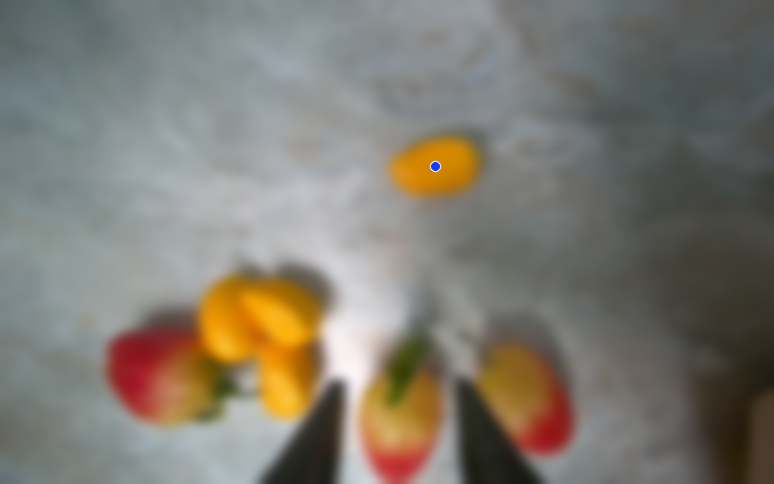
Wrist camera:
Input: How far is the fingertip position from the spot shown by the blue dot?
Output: The gap is 3.3 inches.
